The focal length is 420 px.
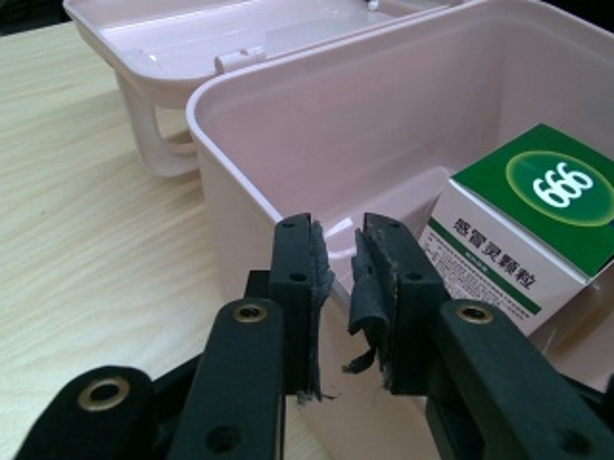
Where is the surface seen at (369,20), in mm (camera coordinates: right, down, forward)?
(47, -159, 315)

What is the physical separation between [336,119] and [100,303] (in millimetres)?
167

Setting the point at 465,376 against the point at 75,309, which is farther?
the point at 75,309

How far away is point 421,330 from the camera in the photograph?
78 millimetres

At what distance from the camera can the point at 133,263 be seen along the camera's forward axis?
0.832 feet

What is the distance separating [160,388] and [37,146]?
1.029 feet

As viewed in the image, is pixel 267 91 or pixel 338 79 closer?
pixel 267 91

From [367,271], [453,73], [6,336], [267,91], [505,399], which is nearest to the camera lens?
[505,399]

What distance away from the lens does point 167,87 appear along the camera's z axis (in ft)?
0.615

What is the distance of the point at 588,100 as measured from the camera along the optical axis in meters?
0.234

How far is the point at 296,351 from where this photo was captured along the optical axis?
0.259 ft

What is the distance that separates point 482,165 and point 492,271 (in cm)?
5.5

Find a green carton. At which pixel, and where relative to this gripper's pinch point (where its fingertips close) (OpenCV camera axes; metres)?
(551,219), offset (0.106, -0.007, 0.084)

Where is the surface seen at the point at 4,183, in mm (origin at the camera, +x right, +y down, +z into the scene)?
(-209, -32, 284)

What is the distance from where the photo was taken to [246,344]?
0.063m

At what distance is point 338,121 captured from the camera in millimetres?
216

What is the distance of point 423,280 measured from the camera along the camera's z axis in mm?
77

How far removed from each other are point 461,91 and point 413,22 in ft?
0.245
